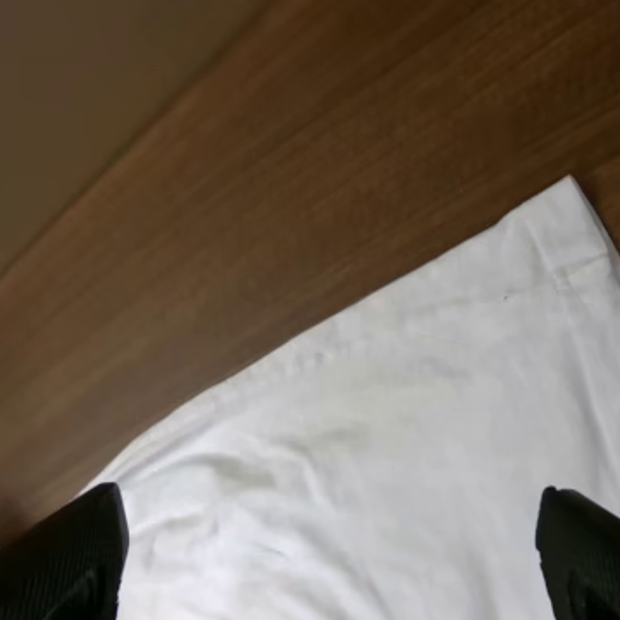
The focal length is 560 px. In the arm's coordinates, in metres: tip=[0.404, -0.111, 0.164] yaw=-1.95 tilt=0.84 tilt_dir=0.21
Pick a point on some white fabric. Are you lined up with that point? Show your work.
White fabric: at (333, 488)
Spot straight below the gripper: (561, 473)
Offset right in the picture ~ -0.119 m
Offset up in the picture ~ -0.012 m
Picture right, in the arm's axes = (cos(yaw), sin(yaw)) = (cos(-1.95), sin(-1.95)) = (-0.370, -0.929)
Picture up, in the arm's axes = (-sin(yaw), cos(yaw)) = (0.929, -0.370)
Move = offset right * picture right + offset up * picture up = -0.119 * (-0.370, -0.929) + (-0.012) * (0.929, -0.370) = (0.033, 0.115) m
New position = tip + move = (0.404, -0.111) + (0.033, 0.115) = (0.437, 0.004) m
Length of the move = sqrt(0.033**2 + 0.115**2) = 0.120 m
Lined up (within 0.02 m)? 0.120 >= 0.02, so no
